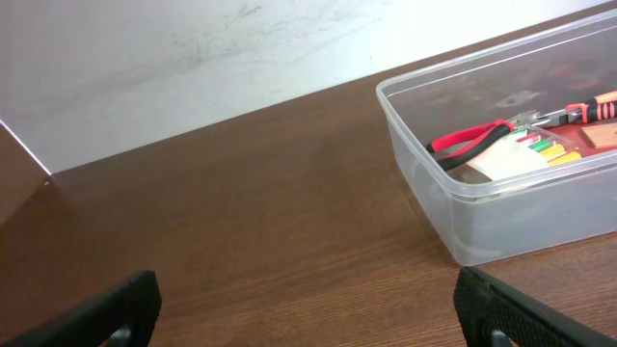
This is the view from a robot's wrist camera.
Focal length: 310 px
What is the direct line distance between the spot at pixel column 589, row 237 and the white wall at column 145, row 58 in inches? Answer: It's about 25.6 inches.
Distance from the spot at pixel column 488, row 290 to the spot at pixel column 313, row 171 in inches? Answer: Somewhere around 13.4 inches.
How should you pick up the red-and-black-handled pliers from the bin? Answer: Grip them firmly by the handles and lift them slowly so they don't snag on the other items.
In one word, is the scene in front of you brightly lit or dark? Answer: Bright
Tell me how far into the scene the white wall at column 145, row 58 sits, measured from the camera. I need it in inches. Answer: Approximately 21.7 inches.
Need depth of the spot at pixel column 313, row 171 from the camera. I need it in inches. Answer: Close to 16.4 inches.
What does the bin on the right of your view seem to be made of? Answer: Translucent plastic
